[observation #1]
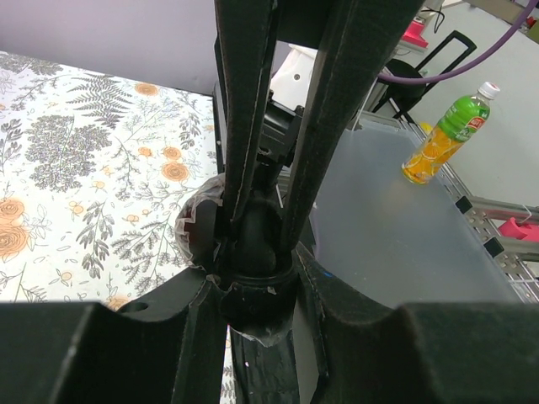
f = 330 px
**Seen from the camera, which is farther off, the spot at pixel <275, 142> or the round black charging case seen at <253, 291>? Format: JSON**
{"value": "spot at pixel <275, 142>"}

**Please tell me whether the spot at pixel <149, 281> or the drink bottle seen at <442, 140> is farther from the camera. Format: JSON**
{"value": "drink bottle seen at <442, 140>"}

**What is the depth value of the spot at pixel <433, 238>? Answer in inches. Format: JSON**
{"value_in": 23.2}

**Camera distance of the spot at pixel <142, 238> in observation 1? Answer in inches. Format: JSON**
{"value_in": 15.5}

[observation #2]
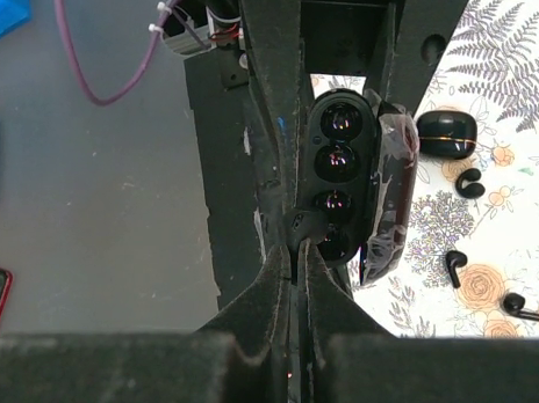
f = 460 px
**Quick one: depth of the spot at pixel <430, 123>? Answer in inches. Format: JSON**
{"value_in": 15.4}

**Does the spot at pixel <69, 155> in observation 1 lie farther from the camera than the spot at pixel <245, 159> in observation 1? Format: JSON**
{"value": true}

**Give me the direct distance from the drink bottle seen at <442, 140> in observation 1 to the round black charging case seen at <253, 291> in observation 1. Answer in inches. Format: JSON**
{"value_in": 25.5}

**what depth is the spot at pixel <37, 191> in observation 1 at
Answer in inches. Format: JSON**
{"value_in": 15.3}

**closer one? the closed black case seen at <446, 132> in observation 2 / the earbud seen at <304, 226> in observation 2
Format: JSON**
{"value": "earbud"}

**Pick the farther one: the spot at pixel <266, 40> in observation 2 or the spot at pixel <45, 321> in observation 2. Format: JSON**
{"value": "spot at pixel <45, 321> in observation 2"}

